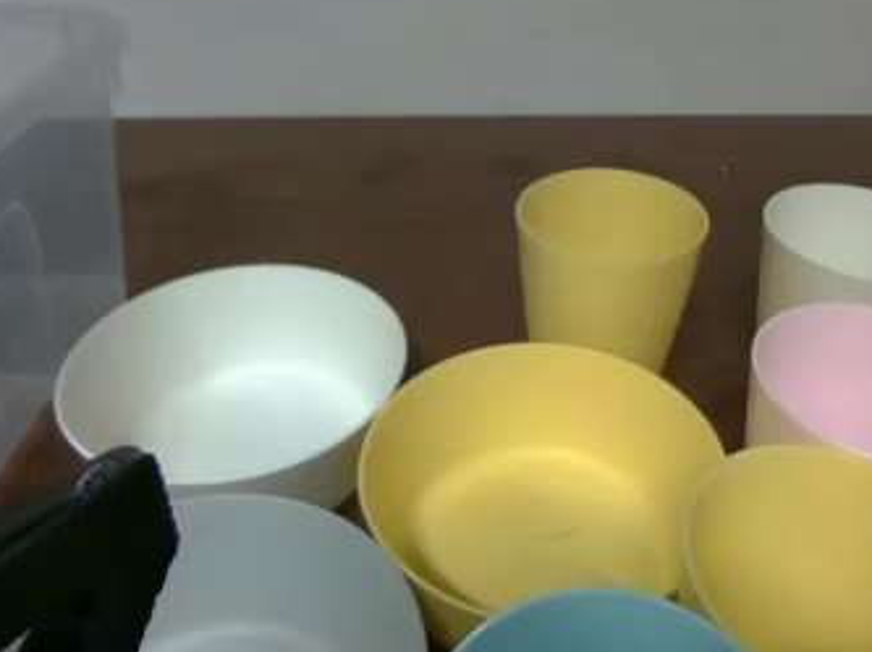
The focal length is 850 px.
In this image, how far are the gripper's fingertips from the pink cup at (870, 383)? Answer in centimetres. 24.1 cm
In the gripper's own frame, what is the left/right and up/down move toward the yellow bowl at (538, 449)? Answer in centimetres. left 1.1 cm, down 15.0 cm
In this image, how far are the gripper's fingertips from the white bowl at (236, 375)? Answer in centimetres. 29.6 cm
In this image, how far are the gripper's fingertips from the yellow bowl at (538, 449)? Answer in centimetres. 24.6 cm
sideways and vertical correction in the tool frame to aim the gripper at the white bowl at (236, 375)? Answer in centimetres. left 13.8 cm, down 13.6 cm
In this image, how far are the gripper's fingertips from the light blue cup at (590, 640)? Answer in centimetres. 11.6 cm
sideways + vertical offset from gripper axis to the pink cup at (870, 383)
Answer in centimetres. right 11.0 cm, down 11.0 cm
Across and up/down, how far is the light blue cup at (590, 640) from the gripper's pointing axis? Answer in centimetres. right 0.6 cm, down 9.7 cm
